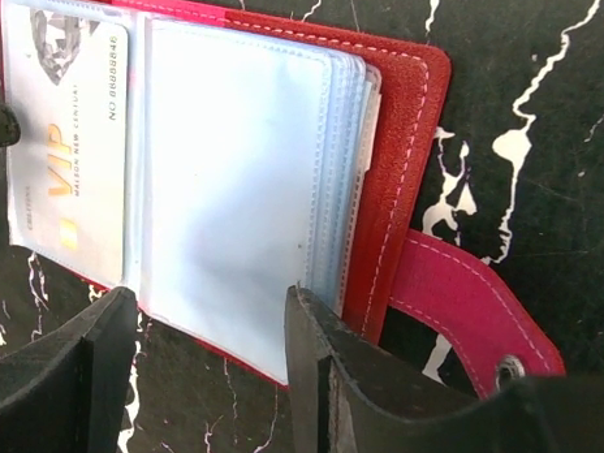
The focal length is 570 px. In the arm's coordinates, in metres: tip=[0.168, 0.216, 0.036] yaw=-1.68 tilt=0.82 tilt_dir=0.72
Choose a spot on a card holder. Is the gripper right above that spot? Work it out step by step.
Card holder: at (206, 221)
Where the gripper would land: (241, 280)
Offset right in the image ≈ -0.013 m
Offset up in the image ≈ 0.016 m
Image right, in the arm's axes = (cos(yaw), sin(yaw)) = (cos(-1.68), sin(-1.68)) = (-0.109, -0.994)
Image up, in the arm's axes = (-sin(yaw), cos(yaw)) = (0.994, -0.109)
Move = offset right × image right + offset up × image up = -0.013 × (-0.109, -0.994) + 0.016 × (0.994, -0.109) = (0.017, 0.011) m
Goal = tip + move = (0.168, 0.216) + (0.017, 0.011) = (0.185, 0.227) m
Length of the move = √(0.017² + 0.011²) = 0.02025 m
Lined up (within 0.02 m)? 0.02025 ≥ 0.02, so no
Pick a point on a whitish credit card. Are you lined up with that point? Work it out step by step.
Whitish credit card: at (64, 57)
Where the gripper would land: (241, 280)
Offset right in the image ≈ -0.068 m
Offset up in the image ≈ 0.059 m
Image right, in the arm's axes = (cos(yaw), sin(yaw)) = (cos(-1.68), sin(-1.68)) = (-0.109, -0.994)
Image up, in the arm's axes = (-sin(yaw), cos(yaw)) = (0.994, -0.109)
Move = offset right × image right + offset up × image up = -0.068 × (-0.109, -0.994) + 0.059 × (0.994, -0.109) = (0.066, 0.061) m
Goal = tip + move = (0.168, 0.216) + (0.066, 0.061) = (0.234, 0.277) m
Length of the move = √(0.066² + 0.061²) = 0.090 m
Lined up (within 0.02 m)? 0.090 ≥ 0.02, so no
